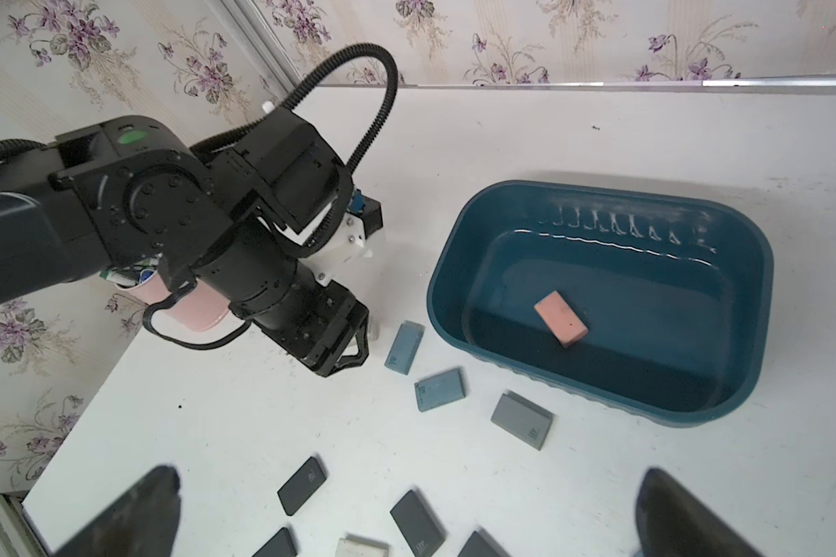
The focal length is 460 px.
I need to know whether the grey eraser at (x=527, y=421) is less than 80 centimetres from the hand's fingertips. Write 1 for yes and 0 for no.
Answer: 1
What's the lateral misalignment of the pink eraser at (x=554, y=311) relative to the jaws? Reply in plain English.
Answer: 13.9 centimetres to the right, approximately.
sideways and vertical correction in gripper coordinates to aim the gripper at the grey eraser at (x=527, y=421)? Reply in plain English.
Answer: Go 10.5 centimetres to the right and 21.2 centimetres down.
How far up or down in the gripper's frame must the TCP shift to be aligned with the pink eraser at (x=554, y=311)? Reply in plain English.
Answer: Shift 15.5 centimetres down.
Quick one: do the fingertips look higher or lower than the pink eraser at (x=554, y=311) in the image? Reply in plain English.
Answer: The fingertips are lower in the image.
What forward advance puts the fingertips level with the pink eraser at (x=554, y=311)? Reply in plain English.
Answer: Still 28.0 centimetres.
